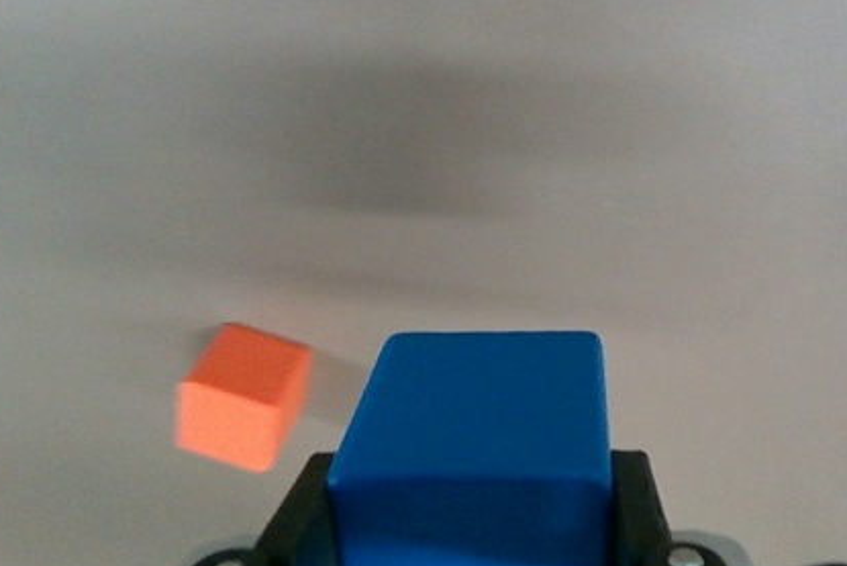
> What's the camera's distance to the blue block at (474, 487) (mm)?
132mm
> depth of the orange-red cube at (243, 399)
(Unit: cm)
39.5cm
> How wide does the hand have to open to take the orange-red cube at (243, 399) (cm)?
6.1cm
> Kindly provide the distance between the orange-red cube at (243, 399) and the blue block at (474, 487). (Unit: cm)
30.0cm
